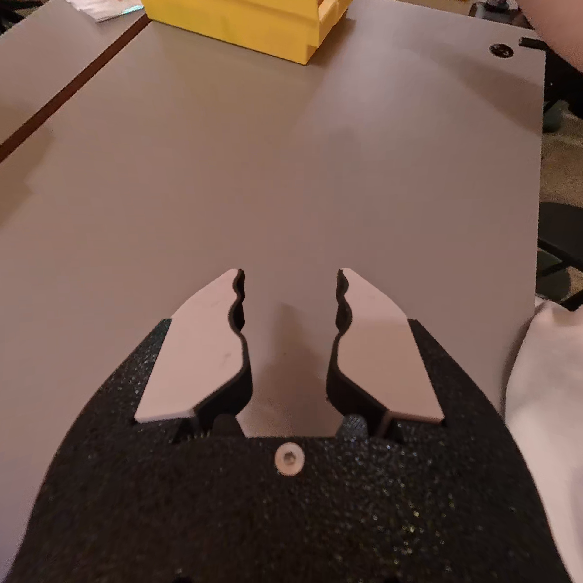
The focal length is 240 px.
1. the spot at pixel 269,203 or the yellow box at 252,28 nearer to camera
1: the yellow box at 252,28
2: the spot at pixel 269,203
2: the spot at pixel 269,203
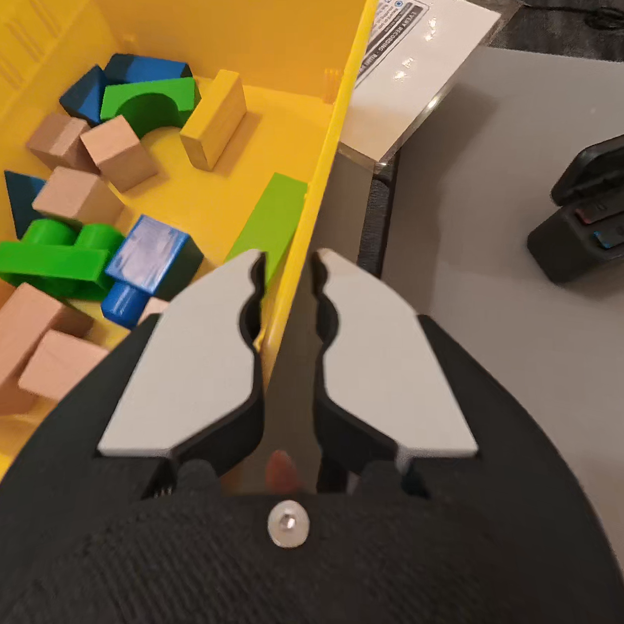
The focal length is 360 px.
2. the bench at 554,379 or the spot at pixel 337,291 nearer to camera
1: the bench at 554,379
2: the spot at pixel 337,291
2: the spot at pixel 337,291
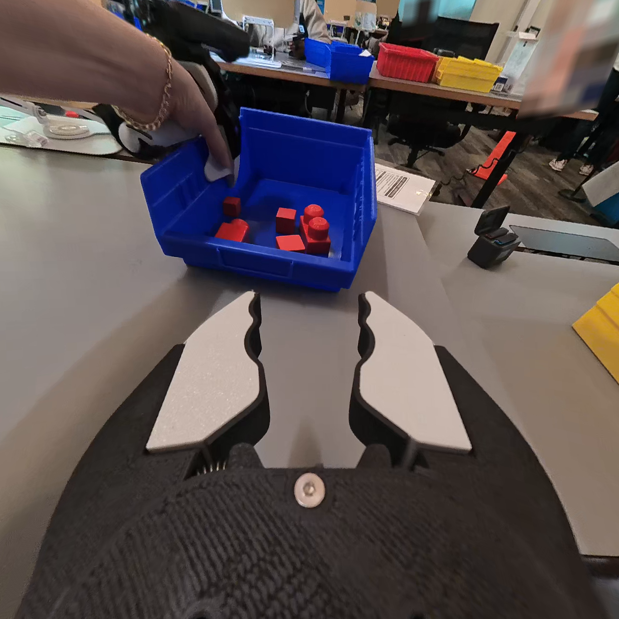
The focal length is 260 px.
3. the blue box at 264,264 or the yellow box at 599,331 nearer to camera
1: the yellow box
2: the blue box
2: the blue box
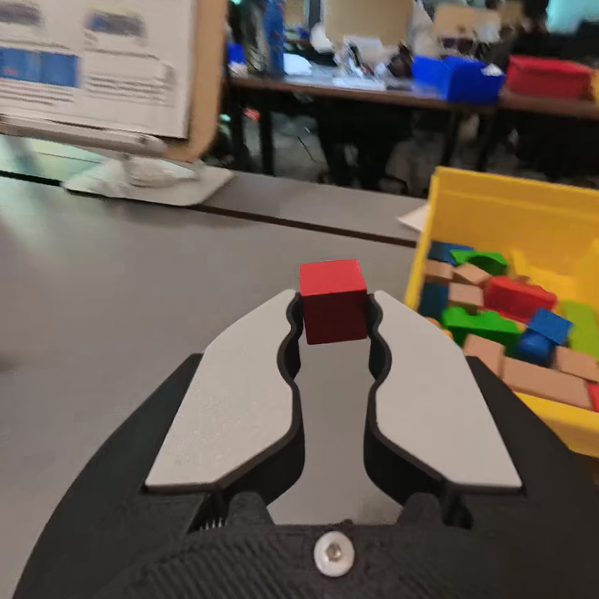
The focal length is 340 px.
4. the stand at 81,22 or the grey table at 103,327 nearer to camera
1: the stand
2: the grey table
2: the grey table
